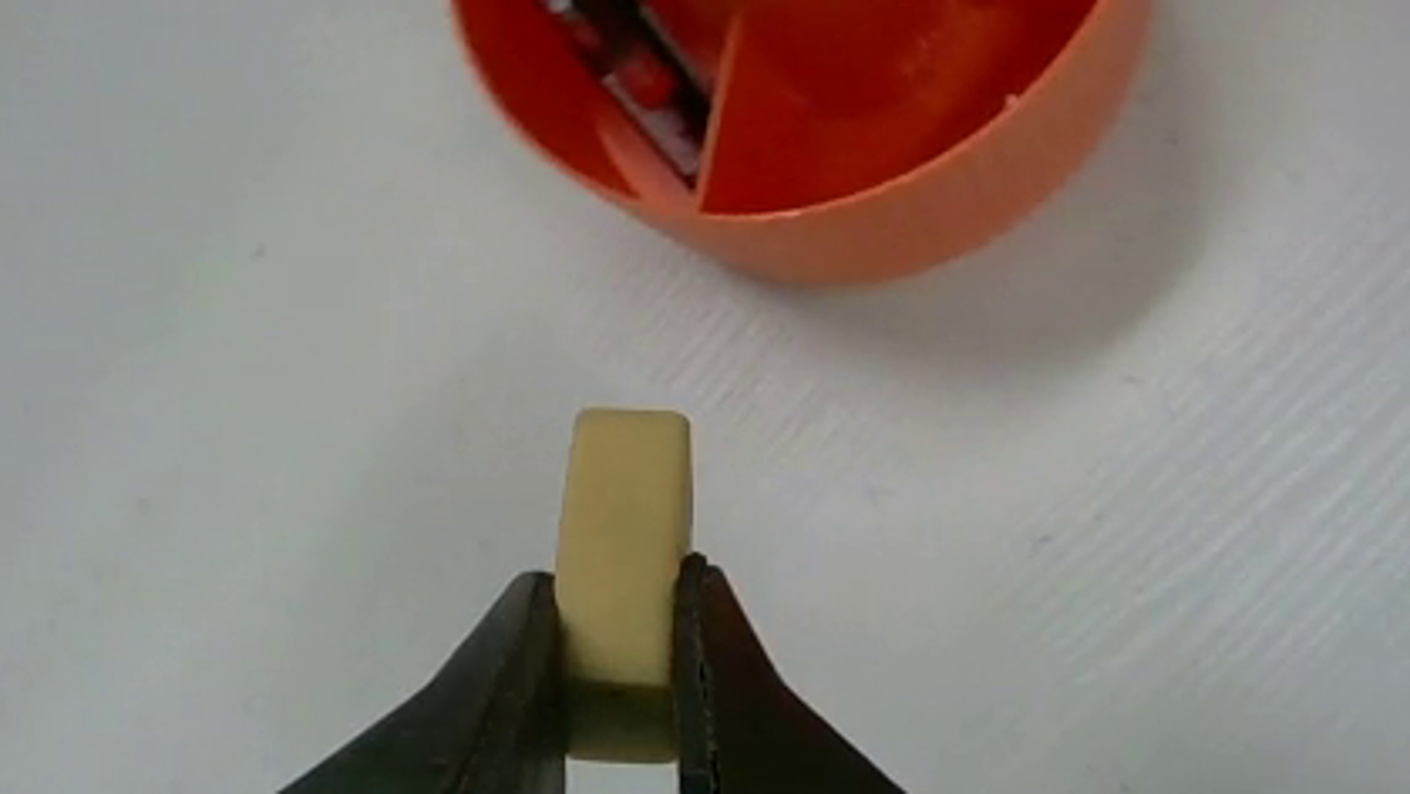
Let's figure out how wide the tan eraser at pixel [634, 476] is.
1.2 centimeters
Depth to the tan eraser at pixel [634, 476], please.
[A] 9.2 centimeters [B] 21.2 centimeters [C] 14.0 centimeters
C
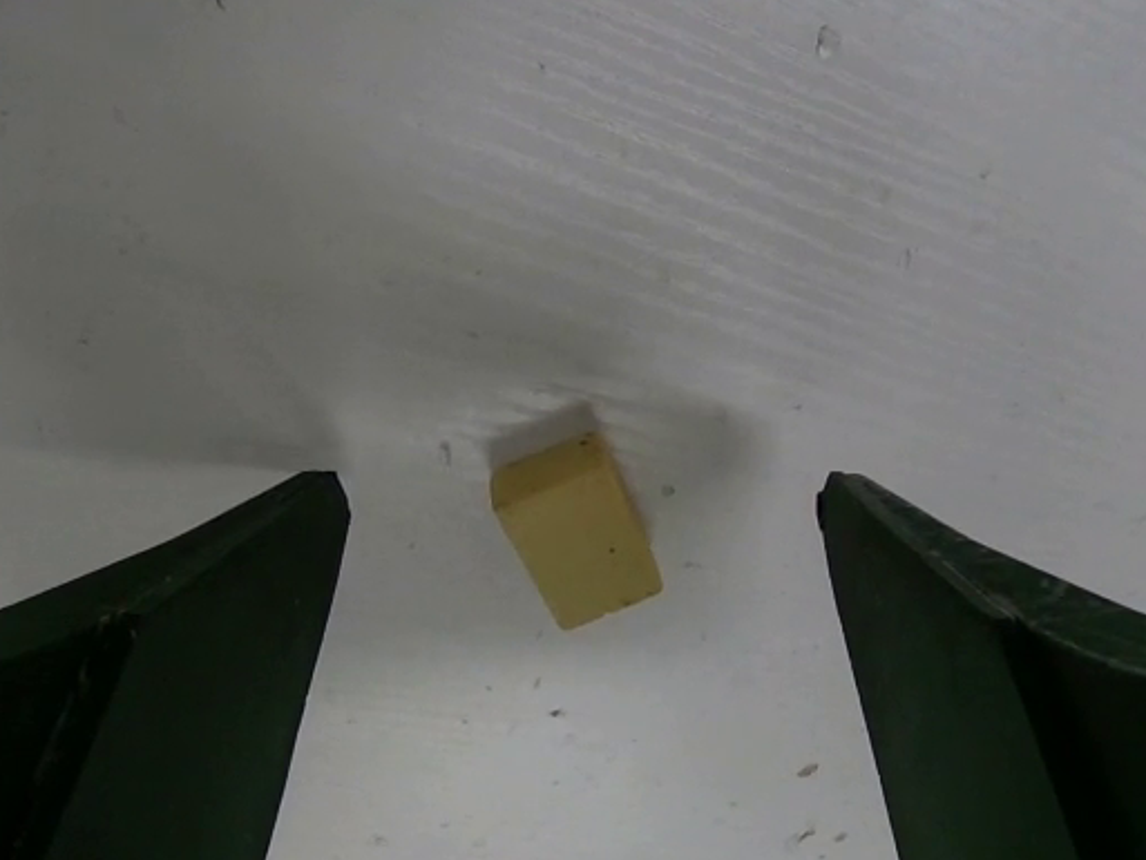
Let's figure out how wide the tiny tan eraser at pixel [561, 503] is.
2.2 centimeters
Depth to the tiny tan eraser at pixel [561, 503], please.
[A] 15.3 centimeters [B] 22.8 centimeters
A
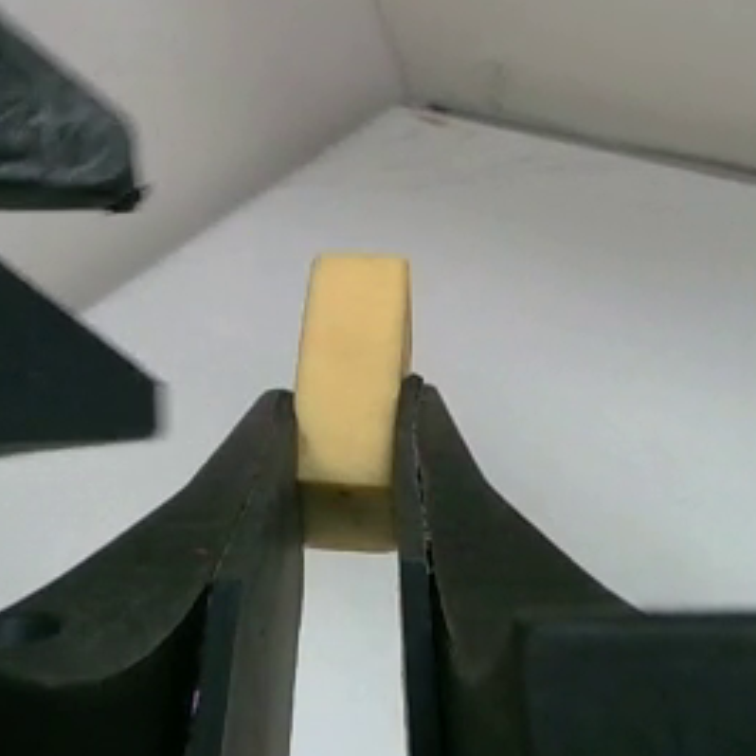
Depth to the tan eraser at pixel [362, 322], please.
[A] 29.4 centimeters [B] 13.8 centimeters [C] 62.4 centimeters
B
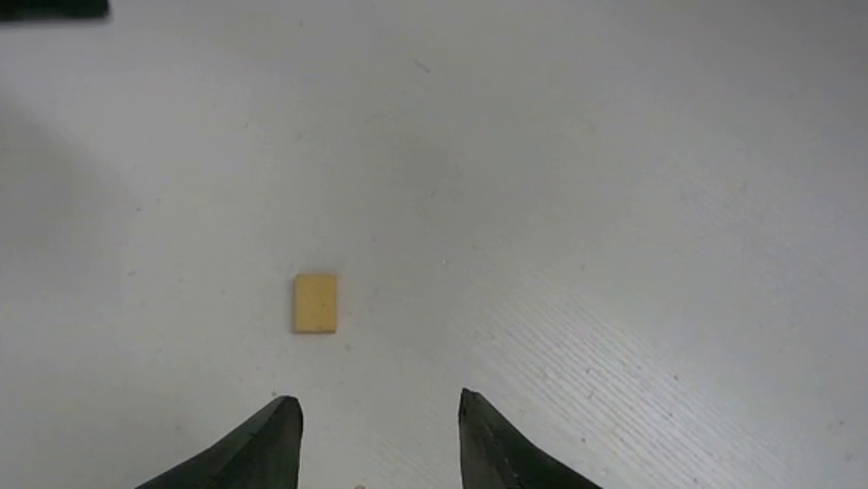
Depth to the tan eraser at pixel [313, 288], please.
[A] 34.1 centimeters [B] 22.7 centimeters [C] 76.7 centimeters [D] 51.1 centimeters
A
